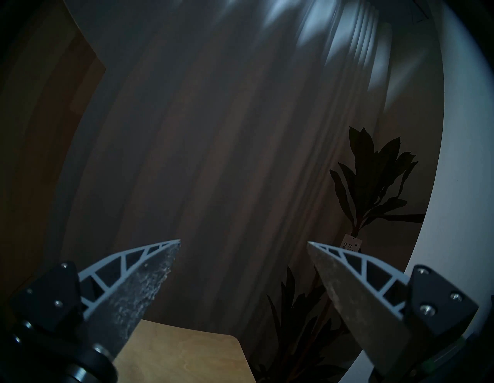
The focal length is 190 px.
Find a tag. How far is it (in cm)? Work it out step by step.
Location: (352, 244)
Edge pixels: (342, 240), (360, 247)
Apparent size = sqrt((360 - 342)^2 + (247 - 240)^2) = 19 px
Real size ≈ 8.2 cm
Distance from the camera = focal length * real size / apparent size = 190 * 8.2 / 19 = 82.0 cm
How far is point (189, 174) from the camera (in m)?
0.817
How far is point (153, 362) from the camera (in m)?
0.232
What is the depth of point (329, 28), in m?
1.003
